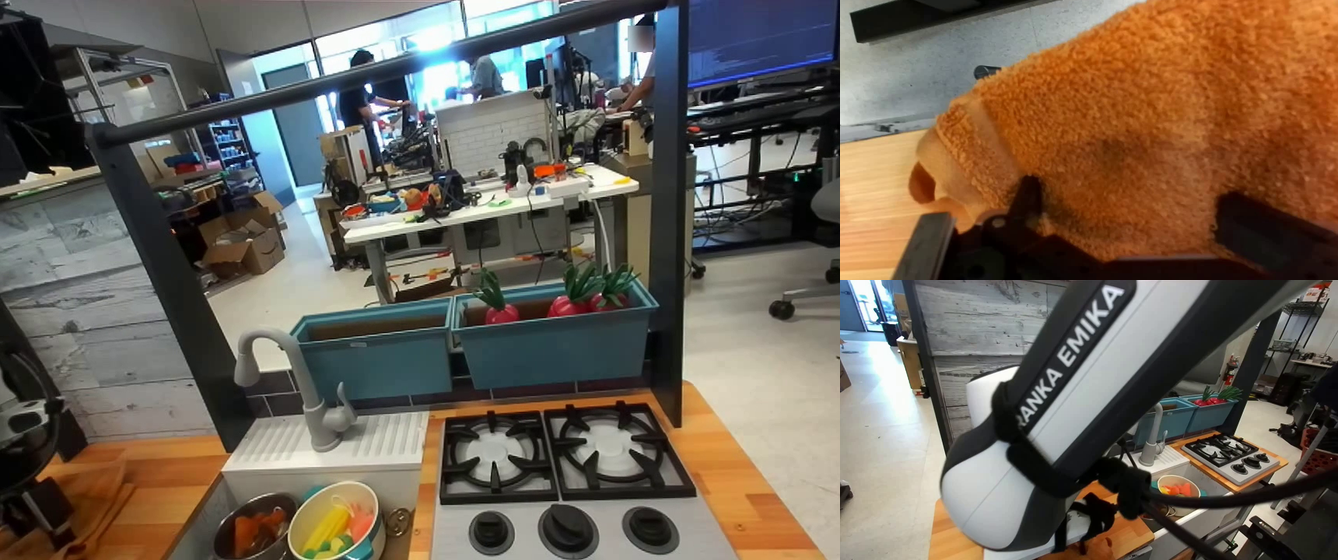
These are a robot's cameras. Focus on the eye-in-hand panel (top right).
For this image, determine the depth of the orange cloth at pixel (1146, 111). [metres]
0.12 m.
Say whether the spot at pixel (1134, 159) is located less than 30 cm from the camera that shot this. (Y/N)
Y.
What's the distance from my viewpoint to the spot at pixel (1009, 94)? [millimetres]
129 mm.
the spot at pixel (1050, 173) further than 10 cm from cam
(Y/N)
Y.
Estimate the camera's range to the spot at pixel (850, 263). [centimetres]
19 cm.
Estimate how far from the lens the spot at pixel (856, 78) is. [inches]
33 in.
